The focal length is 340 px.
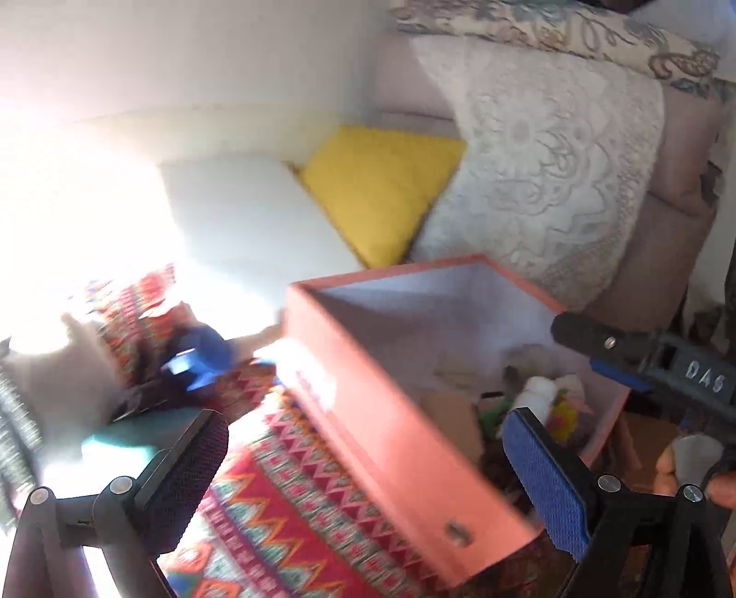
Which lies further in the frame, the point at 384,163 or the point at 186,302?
the point at 384,163

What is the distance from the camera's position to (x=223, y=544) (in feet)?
0.719

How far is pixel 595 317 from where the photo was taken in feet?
1.785

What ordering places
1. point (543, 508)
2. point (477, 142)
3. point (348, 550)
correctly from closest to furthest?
point (543, 508) → point (348, 550) → point (477, 142)

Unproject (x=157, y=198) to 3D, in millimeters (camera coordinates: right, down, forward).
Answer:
(-453, -239, 613)

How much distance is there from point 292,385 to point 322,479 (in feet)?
0.402

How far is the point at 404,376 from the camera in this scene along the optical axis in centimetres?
43.6

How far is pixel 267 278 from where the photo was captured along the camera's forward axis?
1.644 feet

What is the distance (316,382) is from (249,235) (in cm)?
32.0

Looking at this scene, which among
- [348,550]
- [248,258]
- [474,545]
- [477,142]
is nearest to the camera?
[474,545]

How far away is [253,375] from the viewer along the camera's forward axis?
0.392 meters

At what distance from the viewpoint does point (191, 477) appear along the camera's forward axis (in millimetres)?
70

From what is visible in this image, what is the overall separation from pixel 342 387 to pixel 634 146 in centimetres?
57.7

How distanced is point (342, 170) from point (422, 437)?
0.618 meters

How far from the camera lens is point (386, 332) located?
47.4 centimetres

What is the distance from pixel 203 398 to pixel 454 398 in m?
0.276

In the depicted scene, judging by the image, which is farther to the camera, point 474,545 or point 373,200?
point 373,200

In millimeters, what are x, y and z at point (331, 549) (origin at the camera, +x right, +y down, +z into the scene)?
(-30, 200, 238)

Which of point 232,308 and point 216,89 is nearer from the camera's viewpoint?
point 232,308

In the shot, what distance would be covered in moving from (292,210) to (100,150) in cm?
43.2

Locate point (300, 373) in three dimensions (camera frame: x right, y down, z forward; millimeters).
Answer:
(-73, 68, 364)

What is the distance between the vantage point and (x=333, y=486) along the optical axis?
0.292 meters

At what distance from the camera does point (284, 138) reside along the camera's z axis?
74.7cm
